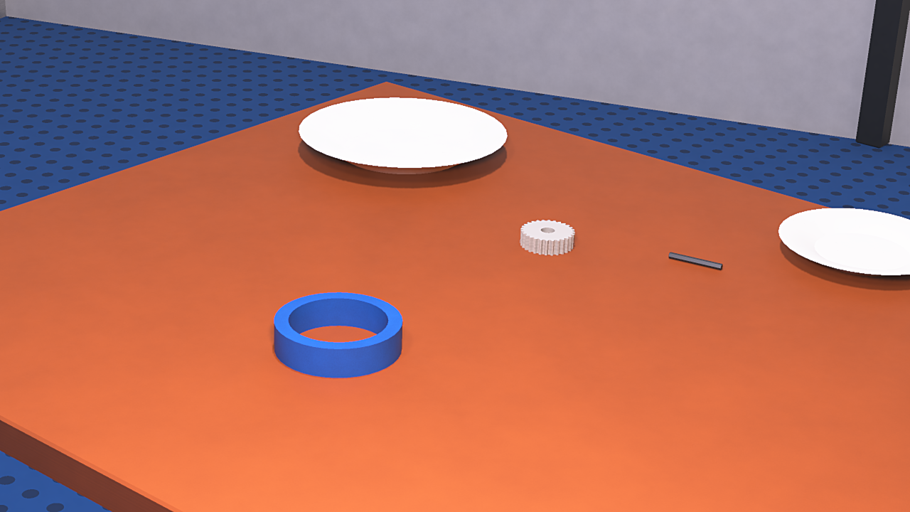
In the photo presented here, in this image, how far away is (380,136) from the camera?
166.5 centimetres

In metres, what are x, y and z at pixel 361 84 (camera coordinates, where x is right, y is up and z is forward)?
(-0.231, 0.425, 3.985)

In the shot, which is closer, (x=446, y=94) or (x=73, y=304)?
(x=73, y=304)

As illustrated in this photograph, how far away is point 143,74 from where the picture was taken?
3994mm

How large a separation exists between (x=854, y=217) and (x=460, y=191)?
368 millimetres

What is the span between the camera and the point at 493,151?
1.581 m

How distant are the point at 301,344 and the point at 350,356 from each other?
38 millimetres

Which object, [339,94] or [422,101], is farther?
[339,94]

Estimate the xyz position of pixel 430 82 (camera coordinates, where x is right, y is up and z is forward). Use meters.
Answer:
(-0.061, 0.434, 4.021)

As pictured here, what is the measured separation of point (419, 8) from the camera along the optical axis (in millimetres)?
3996

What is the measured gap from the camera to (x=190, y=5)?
4.215 meters

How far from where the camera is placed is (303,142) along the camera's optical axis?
5.415ft

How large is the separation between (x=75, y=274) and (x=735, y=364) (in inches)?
21.47

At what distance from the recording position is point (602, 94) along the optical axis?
3916mm

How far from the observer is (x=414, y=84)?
400.0 centimetres

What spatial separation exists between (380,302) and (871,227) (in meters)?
0.494

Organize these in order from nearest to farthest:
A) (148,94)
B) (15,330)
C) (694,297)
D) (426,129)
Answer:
(15,330) → (694,297) → (426,129) → (148,94)
